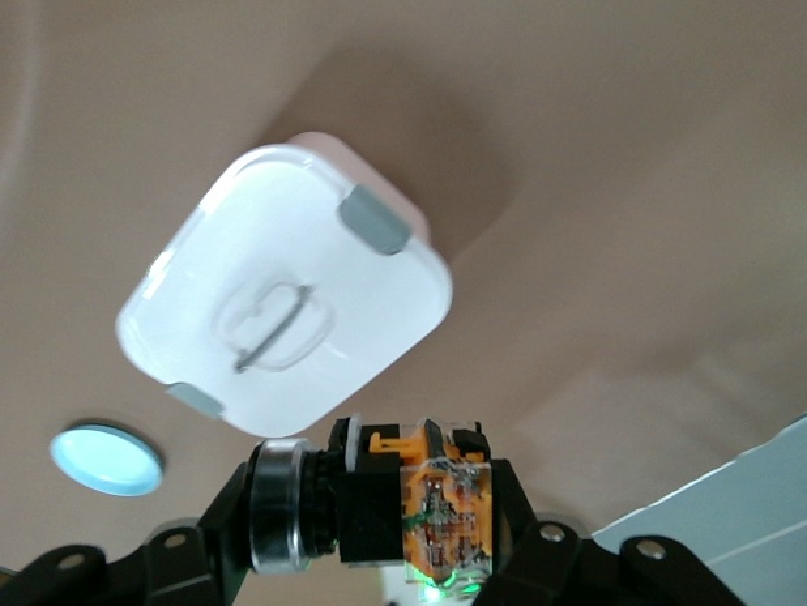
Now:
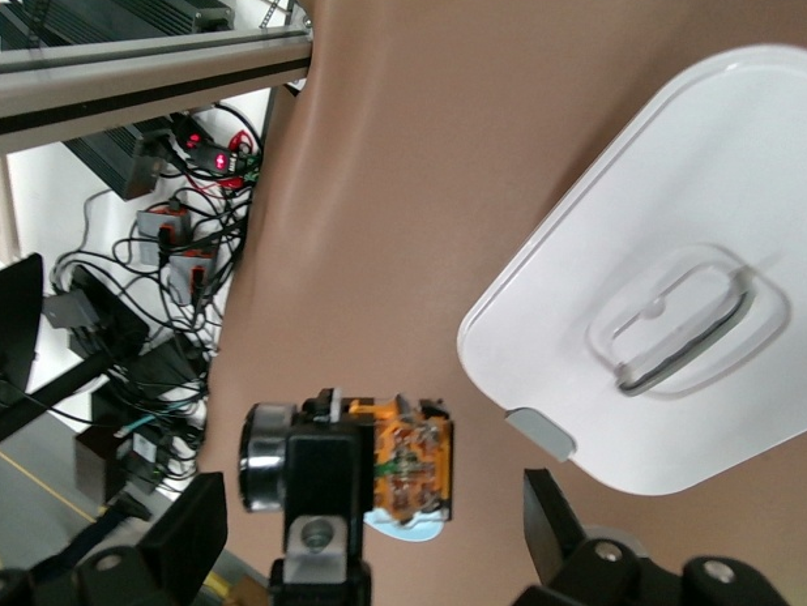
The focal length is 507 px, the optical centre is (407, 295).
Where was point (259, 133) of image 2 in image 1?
out of view
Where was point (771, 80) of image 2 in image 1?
[294, 172]
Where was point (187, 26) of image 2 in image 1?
out of view
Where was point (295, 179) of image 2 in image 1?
out of view
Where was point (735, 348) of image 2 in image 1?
[310, 336]
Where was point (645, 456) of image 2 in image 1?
[271, 410]
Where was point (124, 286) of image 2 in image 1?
out of view
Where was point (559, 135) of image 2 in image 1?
[214, 159]
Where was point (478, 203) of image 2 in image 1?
[154, 206]
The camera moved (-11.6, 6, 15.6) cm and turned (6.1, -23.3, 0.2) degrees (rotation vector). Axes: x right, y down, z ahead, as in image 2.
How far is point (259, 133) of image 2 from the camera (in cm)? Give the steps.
Match in image 1: out of view, so can't triangulate
Depth by eye: about 62.2 cm
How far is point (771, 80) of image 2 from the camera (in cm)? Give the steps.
Match in image 1: (294, 172)
Lens distortion: small
Corrected for the turn = (294, 172) rotated by (-6.1, 23.3, -0.2) degrees = (503, 229)
Shift in x = 503 - 771 = -268 px
Pixels from centre = 503 - 407 = 96 px
Depth = (focal length * move right - pixels from centre * move ahead) / shift = (507 * (-11.6) - 96 * 15.6) / (-268) = (-5881.2 - 1497.6) / (-268) = -7378.8 / (-268) = 27.5 cm
